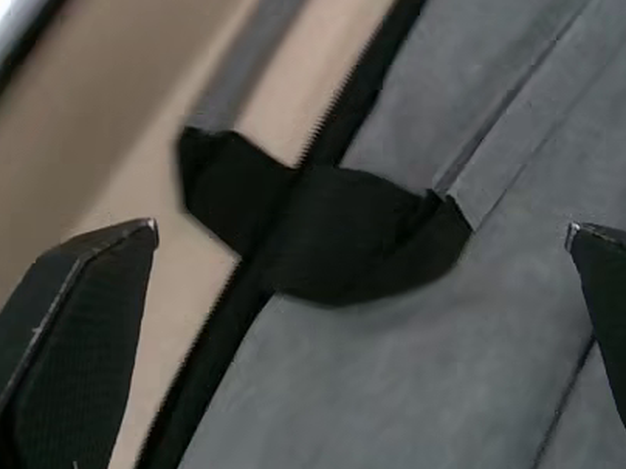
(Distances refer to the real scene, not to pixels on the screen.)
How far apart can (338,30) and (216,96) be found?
0.051m

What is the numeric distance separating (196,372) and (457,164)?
0.091m

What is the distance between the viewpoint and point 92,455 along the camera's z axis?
7.6 cm

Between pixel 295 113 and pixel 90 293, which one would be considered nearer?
pixel 90 293

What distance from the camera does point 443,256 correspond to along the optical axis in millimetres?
161

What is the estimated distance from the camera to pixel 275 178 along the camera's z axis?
7.74 inches

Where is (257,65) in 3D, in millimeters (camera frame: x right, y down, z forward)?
(-20, -62, 220)

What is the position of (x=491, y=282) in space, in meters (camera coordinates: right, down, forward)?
(0.045, 0.012, 0.155)

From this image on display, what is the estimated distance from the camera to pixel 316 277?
0.165 m

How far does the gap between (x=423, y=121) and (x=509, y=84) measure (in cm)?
2.6

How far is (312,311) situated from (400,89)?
7.0 cm

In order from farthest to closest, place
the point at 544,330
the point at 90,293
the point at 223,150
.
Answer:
1. the point at 223,150
2. the point at 544,330
3. the point at 90,293

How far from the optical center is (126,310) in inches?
3.46

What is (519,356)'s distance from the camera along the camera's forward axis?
0.148 m

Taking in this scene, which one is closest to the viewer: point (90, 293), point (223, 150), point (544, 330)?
point (90, 293)

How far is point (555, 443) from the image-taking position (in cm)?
14.1

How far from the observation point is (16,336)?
6.5cm

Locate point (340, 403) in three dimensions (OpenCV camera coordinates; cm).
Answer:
(0.7, 4.2, 15.4)

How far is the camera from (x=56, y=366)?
0.066 metres

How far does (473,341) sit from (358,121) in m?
0.072

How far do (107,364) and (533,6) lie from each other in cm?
15.9

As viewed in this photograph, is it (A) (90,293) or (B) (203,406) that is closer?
(A) (90,293)
